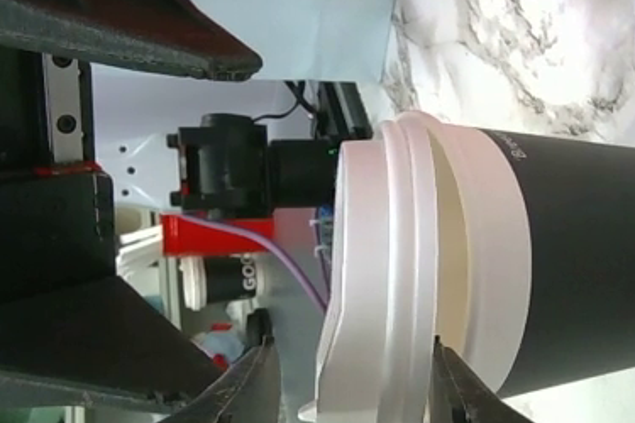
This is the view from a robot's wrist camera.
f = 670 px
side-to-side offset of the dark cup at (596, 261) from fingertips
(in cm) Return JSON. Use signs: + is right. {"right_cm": 6.0}
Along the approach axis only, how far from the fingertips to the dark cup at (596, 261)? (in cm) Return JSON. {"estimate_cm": 2.8}
